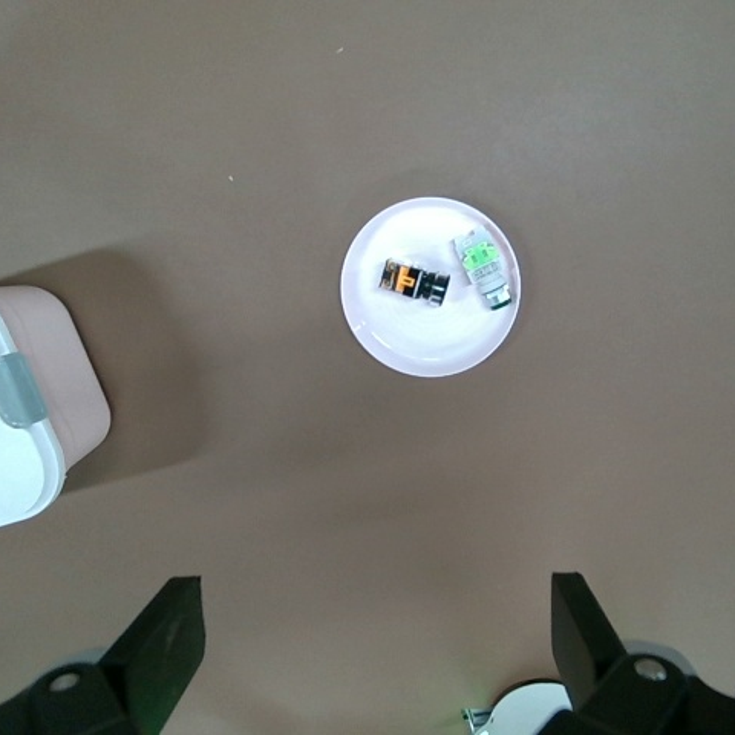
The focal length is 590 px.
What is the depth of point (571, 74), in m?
0.562
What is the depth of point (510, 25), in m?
0.556
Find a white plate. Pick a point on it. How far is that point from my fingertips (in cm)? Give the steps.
Where the fingertips would meet: pixel (376, 585), depth: about 16.4 cm
White plate: pixel (423, 340), depth: about 63.4 cm
Ahead = object depth - fingertip depth = 63.4 - 16.4 = 47.0 cm
Right of the fingertips: about 1.9 cm
Down from the fingertips: about -9.1 cm
Straight-line distance = sqrt(ahead^2 + right^2 + down^2) = sqrt(47.0^2 + 1.9^2 + (-9.1)^2) = 47.9 cm
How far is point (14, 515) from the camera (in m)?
0.555
